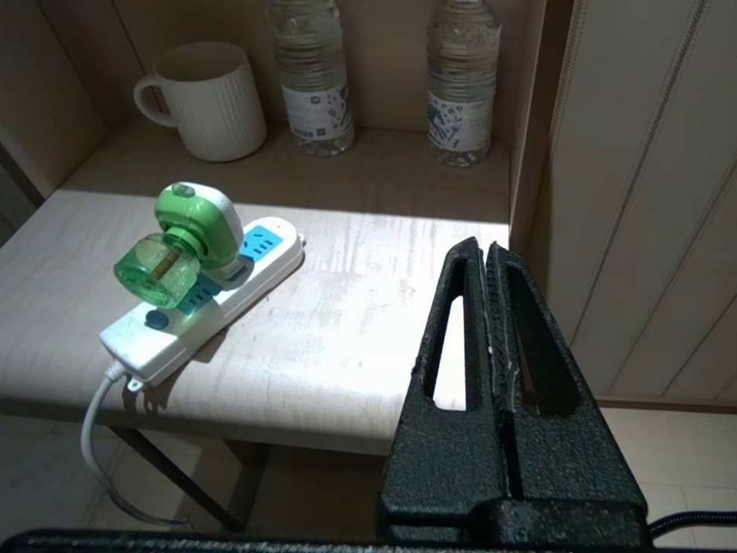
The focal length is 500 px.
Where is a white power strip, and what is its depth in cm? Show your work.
Pixel: (153, 339)
Edges: (122, 363), (297, 234)
Apparent size = sqrt((297 - 122)^2 + (363 - 234)^2) = 217 px
Physical size: about 16.8 cm
Depth = focal length * physical size / apparent size = 500 * 16.8 / 217 = 38.7 cm
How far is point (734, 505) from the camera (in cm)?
114.3
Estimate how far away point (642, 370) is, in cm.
105.5
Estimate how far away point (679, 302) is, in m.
0.848
